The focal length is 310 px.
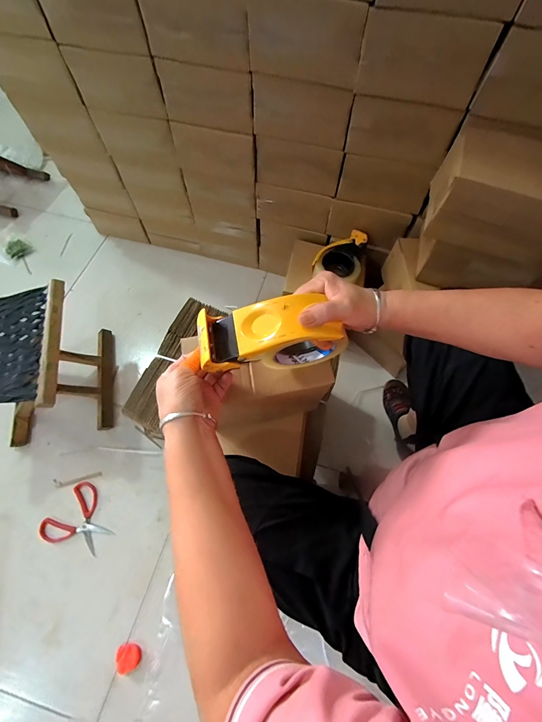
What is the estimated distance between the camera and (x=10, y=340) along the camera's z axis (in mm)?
682

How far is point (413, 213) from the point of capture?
744 millimetres

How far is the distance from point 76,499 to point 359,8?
3.809 feet

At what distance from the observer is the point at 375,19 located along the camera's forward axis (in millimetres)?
513

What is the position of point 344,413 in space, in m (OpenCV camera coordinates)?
(0.208, 0.150, 0.859)

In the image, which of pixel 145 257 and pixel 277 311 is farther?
pixel 145 257

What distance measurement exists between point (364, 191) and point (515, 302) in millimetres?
560

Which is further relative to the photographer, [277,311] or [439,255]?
[439,255]

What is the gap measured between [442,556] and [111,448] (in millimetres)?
814

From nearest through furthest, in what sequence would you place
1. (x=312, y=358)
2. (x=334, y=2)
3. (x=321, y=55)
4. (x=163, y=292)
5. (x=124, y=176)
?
(x=312, y=358)
(x=334, y=2)
(x=321, y=55)
(x=124, y=176)
(x=163, y=292)

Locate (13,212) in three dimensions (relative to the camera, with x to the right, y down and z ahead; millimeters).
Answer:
(-1034, -595, 1242)

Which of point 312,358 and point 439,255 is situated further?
point 439,255

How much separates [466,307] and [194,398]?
30.5 cm

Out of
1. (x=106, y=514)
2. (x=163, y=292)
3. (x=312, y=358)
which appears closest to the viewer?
(x=312, y=358)

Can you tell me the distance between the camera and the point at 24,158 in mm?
1325

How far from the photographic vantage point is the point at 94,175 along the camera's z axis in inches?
37.84

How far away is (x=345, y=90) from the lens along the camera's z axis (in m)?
0.604

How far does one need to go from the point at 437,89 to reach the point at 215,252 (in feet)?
2.422

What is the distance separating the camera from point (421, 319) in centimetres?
34.1

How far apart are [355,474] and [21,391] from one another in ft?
2.569

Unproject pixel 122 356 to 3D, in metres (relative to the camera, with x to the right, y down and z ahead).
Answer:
(-0.459, -0.013, 0.945)

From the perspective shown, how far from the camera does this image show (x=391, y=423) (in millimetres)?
847

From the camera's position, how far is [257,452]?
1.846ft
